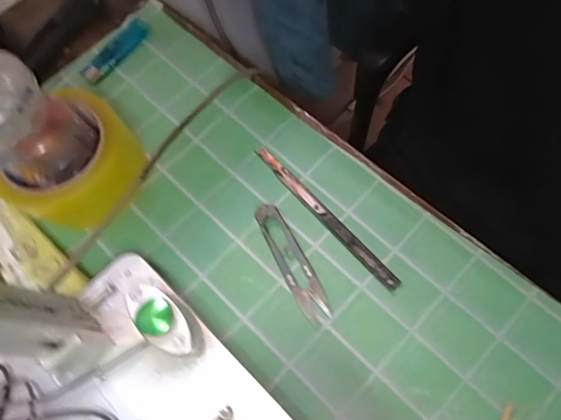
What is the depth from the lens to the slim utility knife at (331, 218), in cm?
34.4
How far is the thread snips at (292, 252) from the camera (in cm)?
33.1
